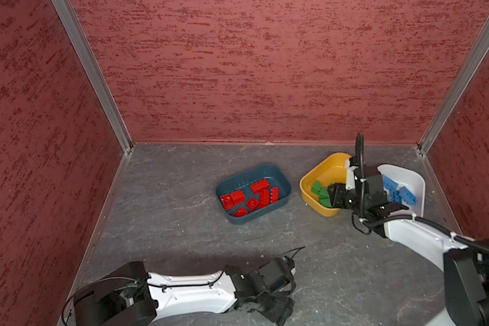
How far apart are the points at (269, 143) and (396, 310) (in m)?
0.732
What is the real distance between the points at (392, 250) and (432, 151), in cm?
51.3
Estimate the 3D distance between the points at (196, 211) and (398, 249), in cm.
66.0
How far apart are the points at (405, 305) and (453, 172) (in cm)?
52.5
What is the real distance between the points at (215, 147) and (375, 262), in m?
0.711
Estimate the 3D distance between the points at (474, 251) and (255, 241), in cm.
59.9
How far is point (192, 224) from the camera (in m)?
1.017
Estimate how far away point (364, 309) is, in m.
0.851
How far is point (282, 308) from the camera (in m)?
0.739
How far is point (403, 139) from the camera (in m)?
1.259
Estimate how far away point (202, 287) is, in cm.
54.1
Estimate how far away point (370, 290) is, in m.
0.883
